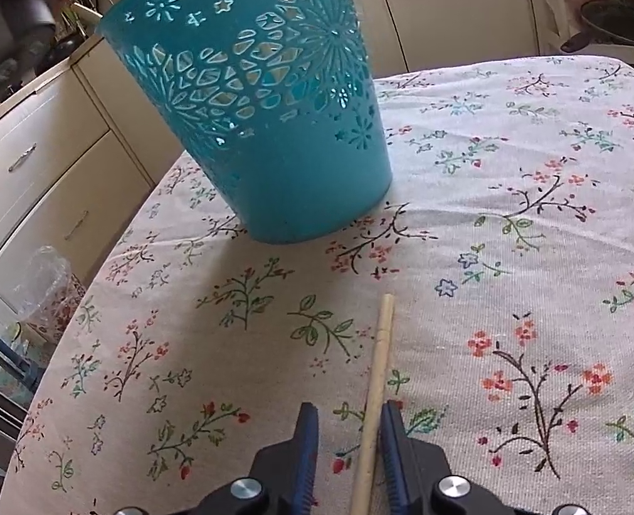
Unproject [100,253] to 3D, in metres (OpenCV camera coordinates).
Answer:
(-0.812, -0.047, 1.287)

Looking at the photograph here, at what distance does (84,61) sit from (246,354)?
1.526 metres

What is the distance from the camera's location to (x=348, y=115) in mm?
179

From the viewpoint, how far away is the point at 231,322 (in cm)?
19.0

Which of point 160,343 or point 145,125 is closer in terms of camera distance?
point 160,343

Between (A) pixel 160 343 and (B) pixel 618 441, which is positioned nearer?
(B) pixel 618 441

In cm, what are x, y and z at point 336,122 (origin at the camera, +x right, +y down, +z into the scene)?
(0.8, -6.5, 17.7)

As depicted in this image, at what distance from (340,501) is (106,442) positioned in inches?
5.13

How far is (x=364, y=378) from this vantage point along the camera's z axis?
0.137 m

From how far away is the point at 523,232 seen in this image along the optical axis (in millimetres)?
160

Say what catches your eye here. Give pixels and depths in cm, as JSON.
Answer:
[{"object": "floral tabletop", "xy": [633, 279], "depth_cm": 11.8}]

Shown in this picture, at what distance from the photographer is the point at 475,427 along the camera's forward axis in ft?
0.349

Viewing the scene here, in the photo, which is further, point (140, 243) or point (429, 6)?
point (429, 6)

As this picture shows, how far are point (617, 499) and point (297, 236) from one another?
7.50 inches

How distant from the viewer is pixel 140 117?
1298 mm

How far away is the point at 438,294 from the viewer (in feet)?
0.502

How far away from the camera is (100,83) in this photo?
1.202m

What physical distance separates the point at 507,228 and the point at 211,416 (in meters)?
0.158
